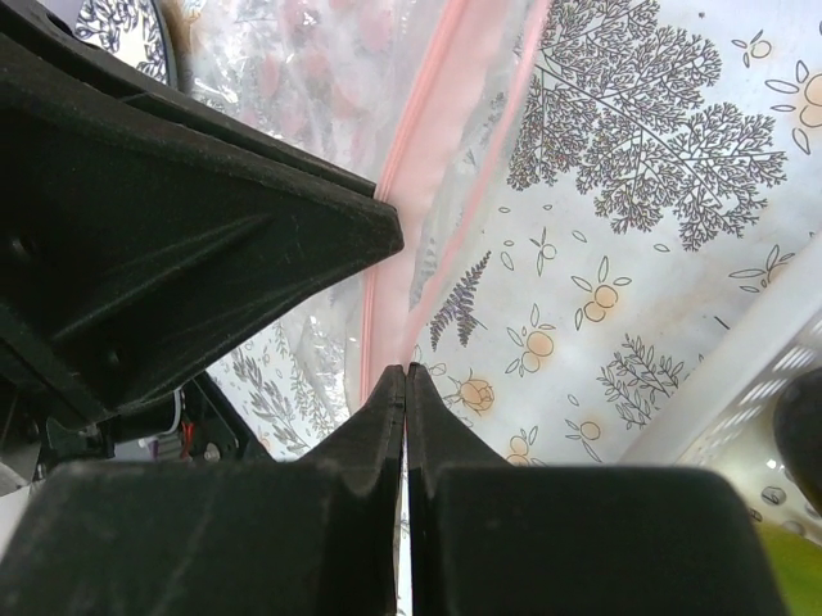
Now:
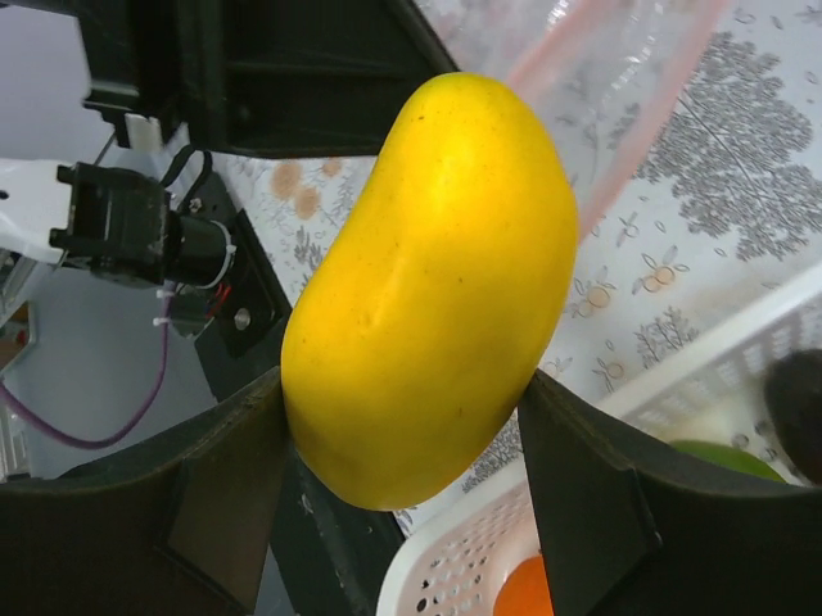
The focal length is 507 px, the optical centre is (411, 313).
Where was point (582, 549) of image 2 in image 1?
on the gripper
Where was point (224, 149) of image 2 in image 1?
moved
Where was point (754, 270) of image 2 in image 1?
[711, 259]
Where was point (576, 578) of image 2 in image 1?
on the gripper
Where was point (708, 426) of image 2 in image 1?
hidden
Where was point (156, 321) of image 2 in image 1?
hidden
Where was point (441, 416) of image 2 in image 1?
out of view
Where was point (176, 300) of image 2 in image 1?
[157, 445]
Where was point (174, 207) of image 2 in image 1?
hidden
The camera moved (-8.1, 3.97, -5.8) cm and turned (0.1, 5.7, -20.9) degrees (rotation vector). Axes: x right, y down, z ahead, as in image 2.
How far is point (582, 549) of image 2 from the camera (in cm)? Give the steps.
In image 1: it moves with the camera, so can't triangulate
Depth by eye ≈ 9.1 cm
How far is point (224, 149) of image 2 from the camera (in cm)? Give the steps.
In image 1: it moved, so can't triangulate
Depth by eye ≈ 13.4 cm
